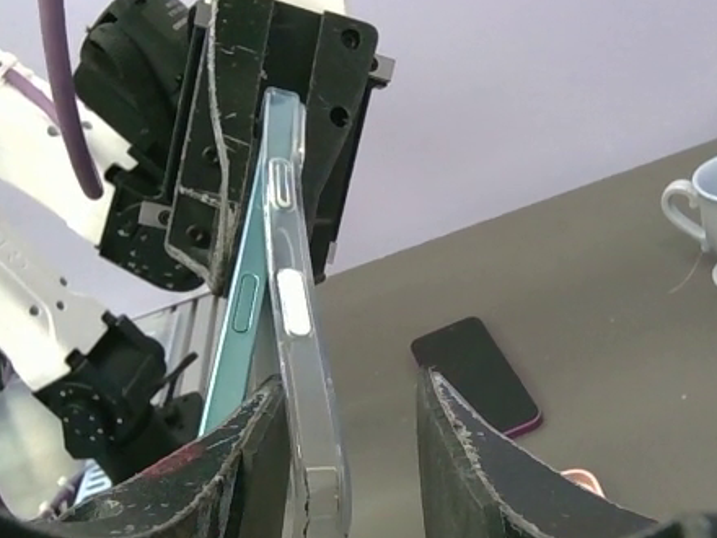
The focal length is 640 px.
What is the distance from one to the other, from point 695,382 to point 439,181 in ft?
1.325

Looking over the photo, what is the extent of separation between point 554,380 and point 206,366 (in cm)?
37.0

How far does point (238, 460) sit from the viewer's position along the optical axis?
3.57 inches

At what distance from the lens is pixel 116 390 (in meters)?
0.468

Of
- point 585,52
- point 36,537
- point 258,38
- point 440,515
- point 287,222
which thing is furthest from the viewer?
point 585,52

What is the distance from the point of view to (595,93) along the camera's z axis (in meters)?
0.750

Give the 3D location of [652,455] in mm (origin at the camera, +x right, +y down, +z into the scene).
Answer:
(197, 125, 415)

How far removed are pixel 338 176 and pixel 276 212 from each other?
0.327 feet

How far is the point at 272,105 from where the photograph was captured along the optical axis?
19.4 cm

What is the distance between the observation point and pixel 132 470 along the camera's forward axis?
0.505 meters

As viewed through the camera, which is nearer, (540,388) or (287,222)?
(287,222)

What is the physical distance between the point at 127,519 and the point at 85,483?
1.942 feet

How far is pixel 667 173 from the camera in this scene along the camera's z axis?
0.712m

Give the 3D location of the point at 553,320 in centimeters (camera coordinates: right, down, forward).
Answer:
(17.4, 4.6, 56.5)

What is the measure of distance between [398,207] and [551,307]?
269mm

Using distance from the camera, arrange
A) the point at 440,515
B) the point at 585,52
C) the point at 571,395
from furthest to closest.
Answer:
the point at 585,52 → the point at 571,395 → the point at 440,515

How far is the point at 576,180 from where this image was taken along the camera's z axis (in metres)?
0.797

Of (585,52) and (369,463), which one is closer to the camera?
(369,463)

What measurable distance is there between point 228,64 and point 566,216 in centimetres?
55.4

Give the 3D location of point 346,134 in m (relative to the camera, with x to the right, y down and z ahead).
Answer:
(-0.004, -0.048, 0.230)

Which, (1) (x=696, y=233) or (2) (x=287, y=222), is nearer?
(2) (x=287, y=222)

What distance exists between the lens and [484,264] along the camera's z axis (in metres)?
0.676

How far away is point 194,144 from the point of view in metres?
0.241
